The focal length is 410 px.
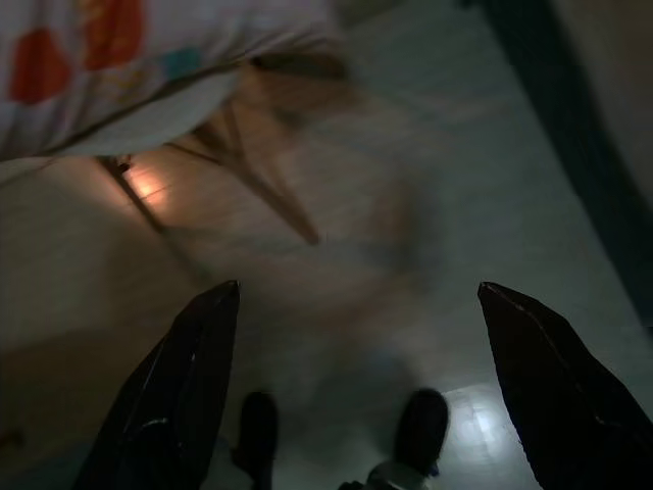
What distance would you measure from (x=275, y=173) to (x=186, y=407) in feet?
2.645

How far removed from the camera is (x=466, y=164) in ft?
2.613

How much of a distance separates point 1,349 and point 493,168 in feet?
3.771

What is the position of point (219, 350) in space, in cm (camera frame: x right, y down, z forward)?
(-2.3, 2.4, 9.0)

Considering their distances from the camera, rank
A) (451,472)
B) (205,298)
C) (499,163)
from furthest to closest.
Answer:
1. (499,163)
2. (451,472)
3. (205,298)

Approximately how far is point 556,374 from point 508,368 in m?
0.019

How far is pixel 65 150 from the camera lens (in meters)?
0.413

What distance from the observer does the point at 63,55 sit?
33.5 centimetres

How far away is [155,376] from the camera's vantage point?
0.237 ft

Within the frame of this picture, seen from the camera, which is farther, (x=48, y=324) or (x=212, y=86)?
(x=48, y=324)

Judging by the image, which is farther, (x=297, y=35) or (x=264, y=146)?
(x=264, y=146)

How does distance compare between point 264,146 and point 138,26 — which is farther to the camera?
point 264,146

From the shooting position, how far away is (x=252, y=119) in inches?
35.35

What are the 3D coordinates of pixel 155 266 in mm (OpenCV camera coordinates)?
(-364, 58, 876)

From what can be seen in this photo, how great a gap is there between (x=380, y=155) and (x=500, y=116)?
0.245 metres

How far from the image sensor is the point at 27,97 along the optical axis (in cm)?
34.5

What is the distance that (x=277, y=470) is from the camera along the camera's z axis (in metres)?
0.697

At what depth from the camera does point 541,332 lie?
8.2 cm

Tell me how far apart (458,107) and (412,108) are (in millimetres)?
90

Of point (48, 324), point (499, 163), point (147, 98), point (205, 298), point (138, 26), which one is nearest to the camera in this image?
point (205, 298)

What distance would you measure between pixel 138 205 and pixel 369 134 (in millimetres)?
473

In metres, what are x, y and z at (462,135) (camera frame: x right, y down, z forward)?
(0.267, -0.205, 0.810)

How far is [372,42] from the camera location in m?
0.878
